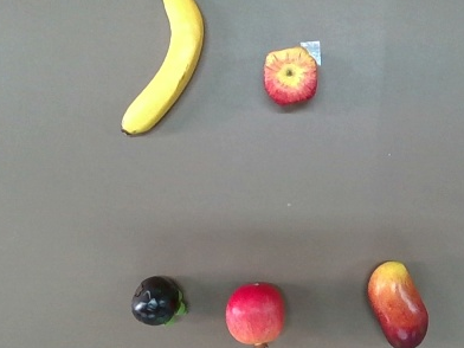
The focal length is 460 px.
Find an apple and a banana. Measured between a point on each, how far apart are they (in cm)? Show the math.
Apple: pixel (289, 66), depth ≈ 51.4 cm
Banana: pixel (171, 81), depth ≈ 54.4 cm
Gap in the image plane ≈ 14.1 cm
Depth gap = 54.4 − 51.4 = 3.0 cm
Straight-line distance = √(gap in the image plane² + depth gap²) = √(14.1² + 3.0²) = 14.4 cm
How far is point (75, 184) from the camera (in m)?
0.60
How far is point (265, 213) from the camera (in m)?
0.61
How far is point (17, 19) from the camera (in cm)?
56.4
